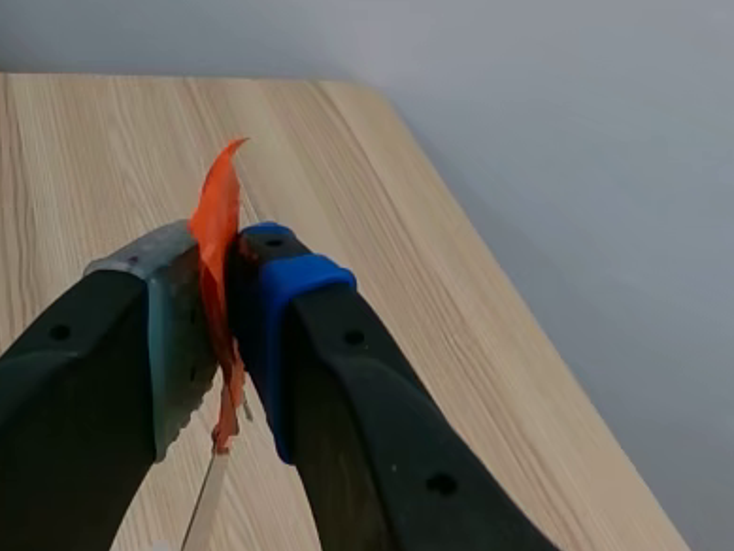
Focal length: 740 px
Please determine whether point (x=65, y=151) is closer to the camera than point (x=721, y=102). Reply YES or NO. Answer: YES.
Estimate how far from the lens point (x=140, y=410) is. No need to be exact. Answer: 100 mm.
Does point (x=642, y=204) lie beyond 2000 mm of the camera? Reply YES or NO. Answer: NO.
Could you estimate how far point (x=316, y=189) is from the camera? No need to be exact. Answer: 659 mm.
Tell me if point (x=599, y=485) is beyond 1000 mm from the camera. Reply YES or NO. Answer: NO.
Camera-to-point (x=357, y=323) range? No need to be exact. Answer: 95 mm.
